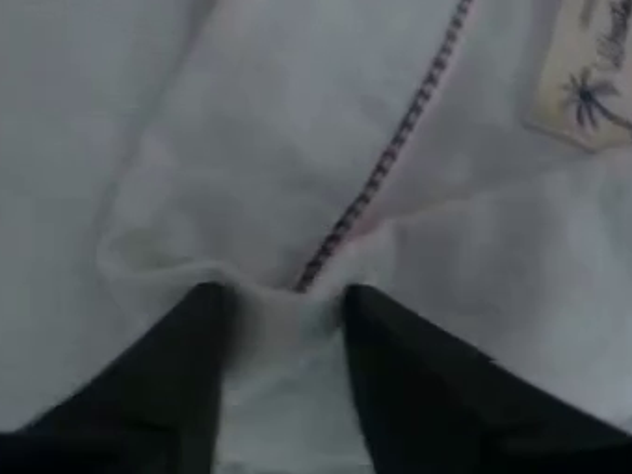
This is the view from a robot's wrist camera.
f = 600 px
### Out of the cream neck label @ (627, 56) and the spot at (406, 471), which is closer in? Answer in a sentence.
In the depth comparison of the cream neck label @ (627, 56) and the spot at (406, 471), the closer one is the spot at (406, 471).

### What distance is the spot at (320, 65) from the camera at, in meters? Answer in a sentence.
The spot at (320, 65) appears at a camera distance of 0.112 meters.

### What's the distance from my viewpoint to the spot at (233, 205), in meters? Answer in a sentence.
The distance from the camera to the spot at (233, 205) is 0.112 meters.

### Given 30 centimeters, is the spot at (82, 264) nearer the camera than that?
Yep.

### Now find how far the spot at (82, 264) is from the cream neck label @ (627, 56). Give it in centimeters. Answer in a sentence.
distance from the cream neck label @ (627, 56) to the spot at (82, 264) is roughly 11.2 centimeters

